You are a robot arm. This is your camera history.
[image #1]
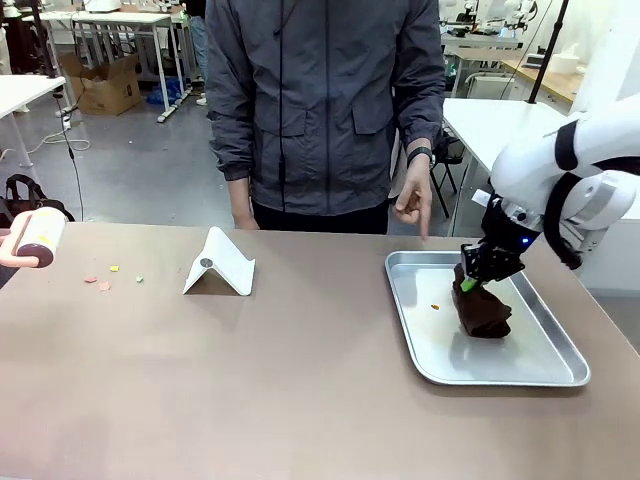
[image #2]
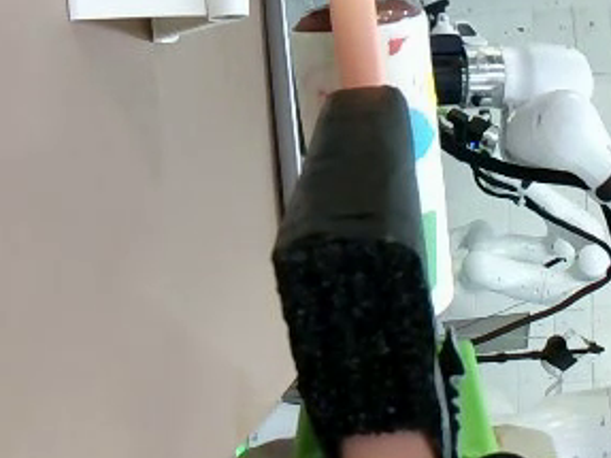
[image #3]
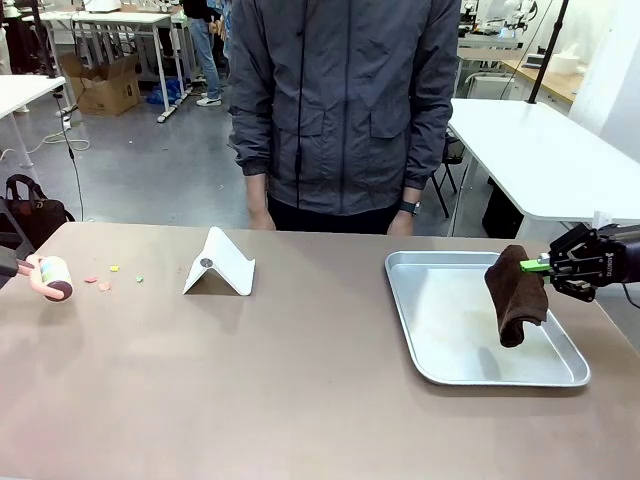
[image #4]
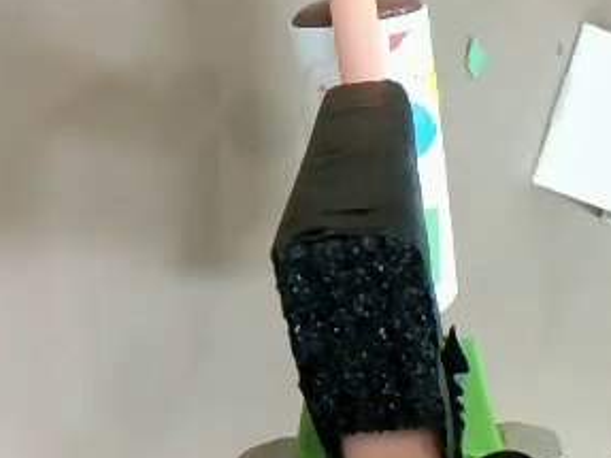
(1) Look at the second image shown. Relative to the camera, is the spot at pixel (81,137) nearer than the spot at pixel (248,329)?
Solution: yes
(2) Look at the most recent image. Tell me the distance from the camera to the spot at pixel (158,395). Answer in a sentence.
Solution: Relative to the camera, the spot at pixel (158,395) sits at a depth of 29.5 centimetres.
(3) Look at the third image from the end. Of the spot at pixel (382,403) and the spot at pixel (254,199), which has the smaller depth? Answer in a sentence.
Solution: Between the spot at pixel (382,403) and the spot at pixel (254,199), the one more in the foreground is the spot at pixel (382,403).
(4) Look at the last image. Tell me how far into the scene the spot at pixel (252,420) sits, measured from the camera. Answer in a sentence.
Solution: From where the picture was taken, the spot at pixel (252,420) is about 33.9 centimetres away.
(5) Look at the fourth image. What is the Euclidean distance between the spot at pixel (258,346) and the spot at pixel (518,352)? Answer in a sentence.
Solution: The vector from the spot at pixel (258,346) to the spot at pixel (518,352) has a length of 24.5 centimetres.
